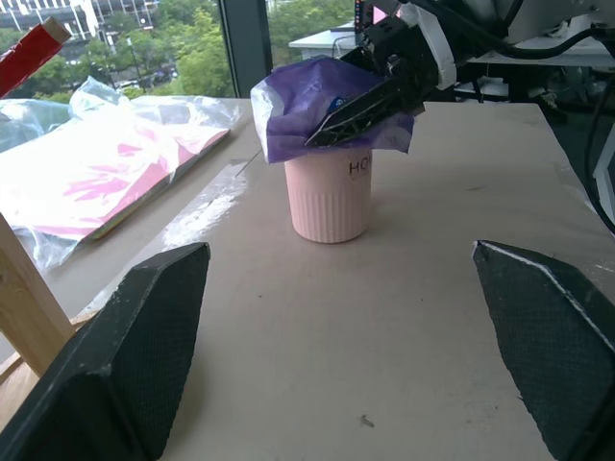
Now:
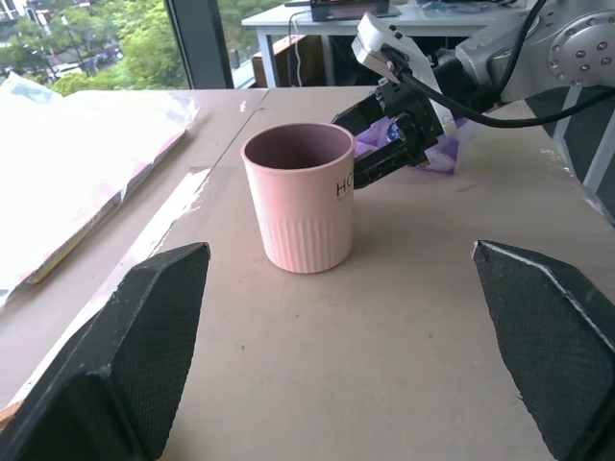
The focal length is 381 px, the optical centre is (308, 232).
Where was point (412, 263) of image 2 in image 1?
[418, 241]
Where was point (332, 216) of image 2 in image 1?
[347, 192]
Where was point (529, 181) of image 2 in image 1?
[538, 181]
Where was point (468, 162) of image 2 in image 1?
[482, 164]
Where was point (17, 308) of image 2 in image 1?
[81, 257]
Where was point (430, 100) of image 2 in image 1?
moved
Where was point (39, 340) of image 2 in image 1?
[97, 280]
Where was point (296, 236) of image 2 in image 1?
[315, 209]
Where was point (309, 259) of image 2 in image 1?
[326, 230]
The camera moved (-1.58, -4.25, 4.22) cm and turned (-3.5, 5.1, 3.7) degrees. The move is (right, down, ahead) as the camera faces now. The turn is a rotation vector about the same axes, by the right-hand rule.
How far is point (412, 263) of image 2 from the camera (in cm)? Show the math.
In image 1: (418, 241)
Lens distortion: small
With the camera's turn undone = (418, 241) rotated by (3.5, -5.1, -3.7) degrees = (382, 212)
Shift in y = 212 - 263 = -51 px
Pixels from centre = 212 - 232 = -20 px
Depth = (focal length * move down - pixels from centre * move ahead) / shift = (381 * (-4.25) - (-20) * 4.22) / (-51) = (-1619.25 - (-84.4)) / (-51) = -1534.85 / (-51) = 30.1 cm
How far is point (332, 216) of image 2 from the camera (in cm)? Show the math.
In image 1: (347, 192)
Lens distortion: small
With the camera's turn undone = (347, 192) rotated by (3.5, -5.1, -3.7) degrees = (310, 167)
Shift in y = 167 - 216 = -49 px
Pixels from centre = 167 - 232 = -65 px
Depth = (focal length * move down - pixels from centre * move ahead) / shift = (381 * (-4.25) - (-65) * 4.22) / (-49) = (-1619.25 - (-274.3)) / (-49) = -1344.95 / (-49) = 27.4 cm
